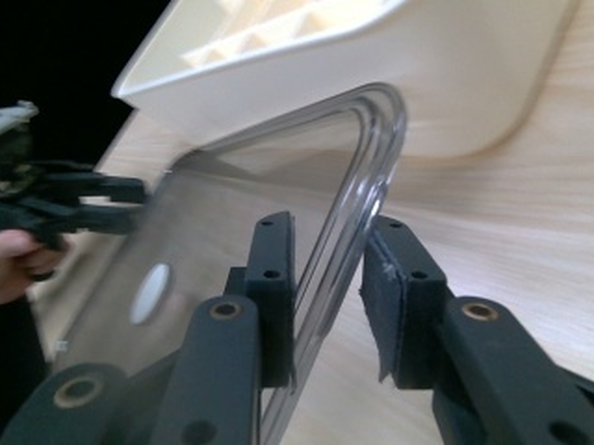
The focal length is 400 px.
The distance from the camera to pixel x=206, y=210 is 28.6 centimetres.
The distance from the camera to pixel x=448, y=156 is 16.5 centimetres.
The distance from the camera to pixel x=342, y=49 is 12.7 centimetres.
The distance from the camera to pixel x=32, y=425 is 5.1 centimetres.
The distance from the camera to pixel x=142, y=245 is 32.7 centimetres.
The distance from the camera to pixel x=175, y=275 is 26.8 centimetres.
